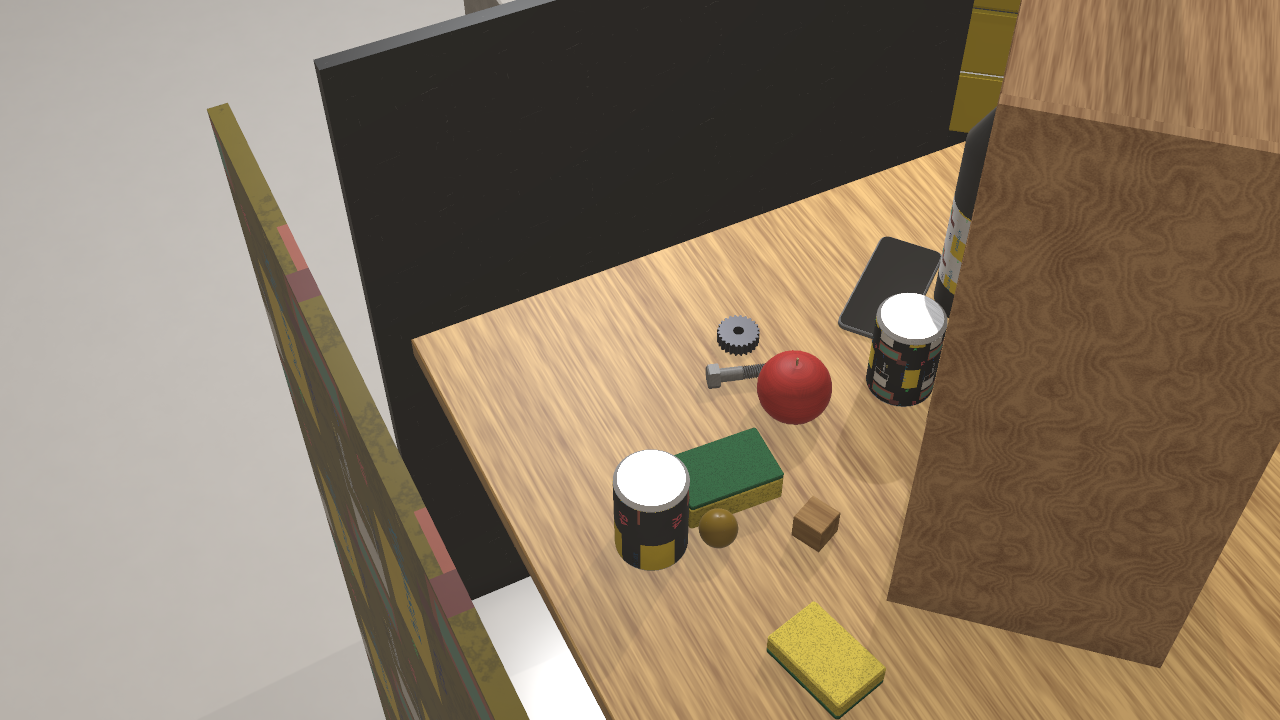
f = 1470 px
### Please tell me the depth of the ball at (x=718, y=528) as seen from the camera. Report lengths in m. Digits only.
1.45

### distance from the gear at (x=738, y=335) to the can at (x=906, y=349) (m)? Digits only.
0.21

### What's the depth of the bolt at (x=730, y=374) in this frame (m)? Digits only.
1.61

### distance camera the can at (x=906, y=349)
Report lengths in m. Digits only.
1.52

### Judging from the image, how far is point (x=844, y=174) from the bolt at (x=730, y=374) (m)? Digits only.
0.56

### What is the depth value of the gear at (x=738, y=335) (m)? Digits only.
1.65

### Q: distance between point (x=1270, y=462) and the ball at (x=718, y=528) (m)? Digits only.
0.60

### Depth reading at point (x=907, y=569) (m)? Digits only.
1.39

